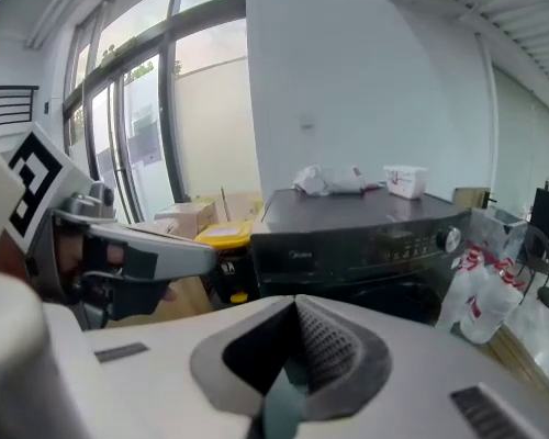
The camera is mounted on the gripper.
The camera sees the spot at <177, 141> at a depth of 148.1 centimetres.
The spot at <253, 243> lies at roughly 35.6 centimetres from the camera.
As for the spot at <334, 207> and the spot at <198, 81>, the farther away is the spot at <198, 81>.
